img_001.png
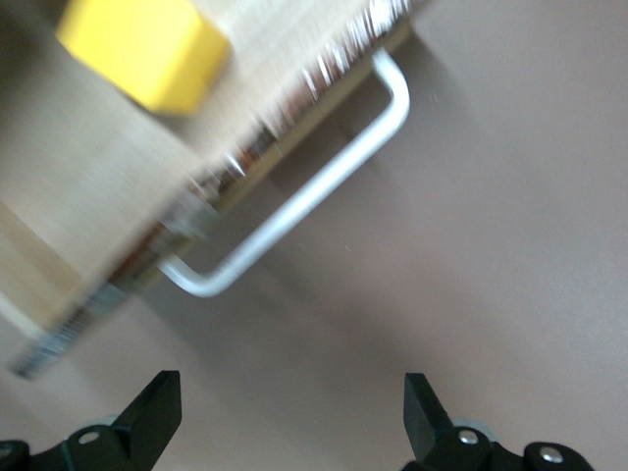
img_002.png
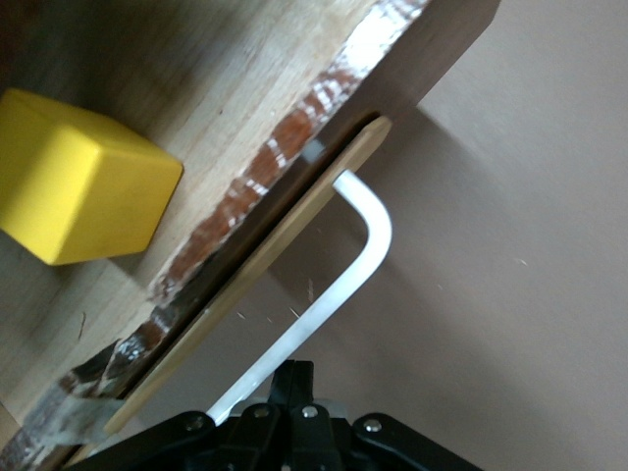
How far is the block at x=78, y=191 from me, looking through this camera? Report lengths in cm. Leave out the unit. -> 12.0
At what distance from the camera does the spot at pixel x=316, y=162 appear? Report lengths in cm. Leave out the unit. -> 10.5
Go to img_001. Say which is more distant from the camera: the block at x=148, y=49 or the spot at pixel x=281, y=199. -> spot at pixel x=281, y=199
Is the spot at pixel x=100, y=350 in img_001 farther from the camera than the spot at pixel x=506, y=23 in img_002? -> yes
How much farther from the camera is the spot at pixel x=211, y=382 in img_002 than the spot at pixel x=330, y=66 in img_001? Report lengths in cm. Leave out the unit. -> 17.3
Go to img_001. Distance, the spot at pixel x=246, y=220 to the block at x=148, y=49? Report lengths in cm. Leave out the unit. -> 20.0
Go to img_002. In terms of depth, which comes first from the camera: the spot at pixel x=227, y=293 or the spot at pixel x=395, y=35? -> spot at pixel x=395, y=35
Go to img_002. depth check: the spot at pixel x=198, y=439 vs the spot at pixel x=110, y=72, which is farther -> spot at pixel x=110, y=72
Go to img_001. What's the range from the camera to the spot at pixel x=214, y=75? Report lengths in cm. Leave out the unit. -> 21.7
